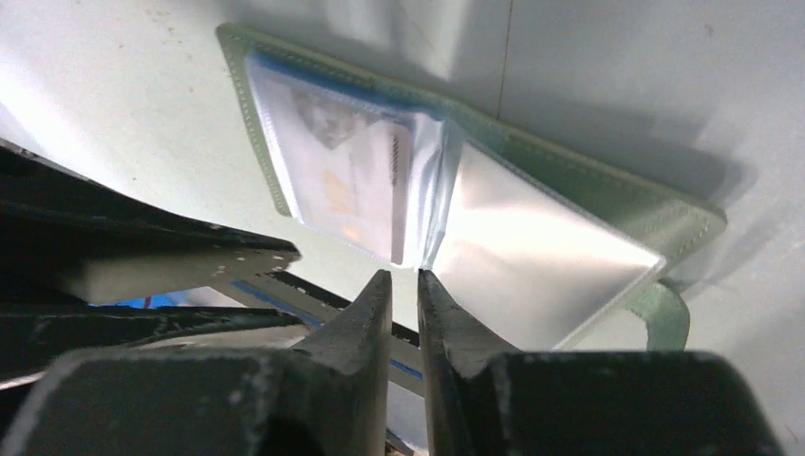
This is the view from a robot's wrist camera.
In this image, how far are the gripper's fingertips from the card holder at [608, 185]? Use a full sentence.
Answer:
The card holder at [608, 185] lies roughly 74mm from the fingertips.
